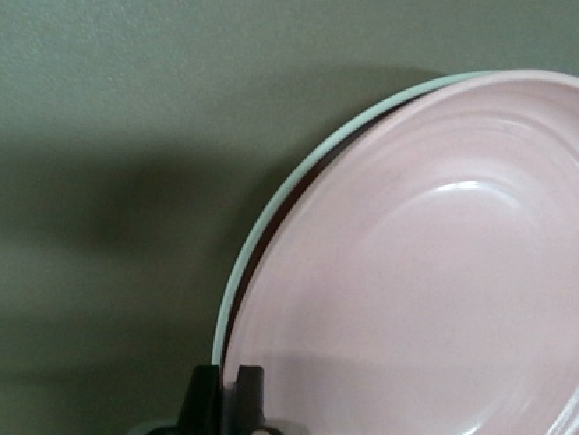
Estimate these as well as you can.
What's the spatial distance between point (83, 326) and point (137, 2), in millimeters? Looks like 106 millimeters.
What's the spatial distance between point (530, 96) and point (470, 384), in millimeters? Looks like 106 millimeters.
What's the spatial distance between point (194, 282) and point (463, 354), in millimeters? Looks like 101 millimeters.
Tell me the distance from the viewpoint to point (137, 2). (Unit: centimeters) Estimated at 16.0 centimeters.
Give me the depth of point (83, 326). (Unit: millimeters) Roughly 178 millimeters.
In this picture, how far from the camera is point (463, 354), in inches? 7.9 inches.
